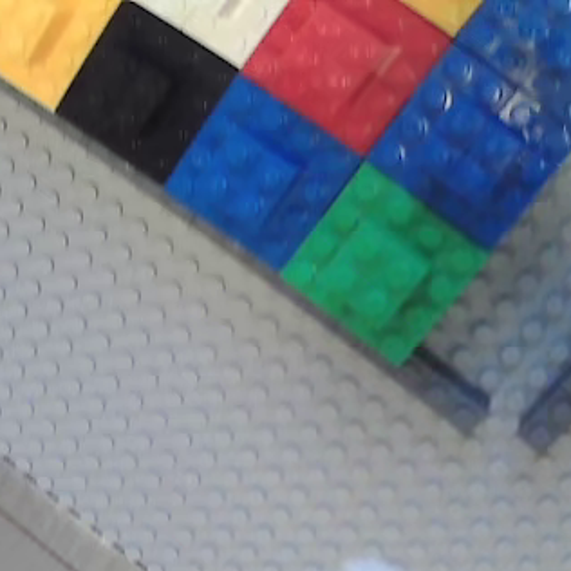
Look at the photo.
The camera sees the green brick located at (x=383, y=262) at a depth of eight inches.
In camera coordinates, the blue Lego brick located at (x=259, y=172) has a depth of eight inches.
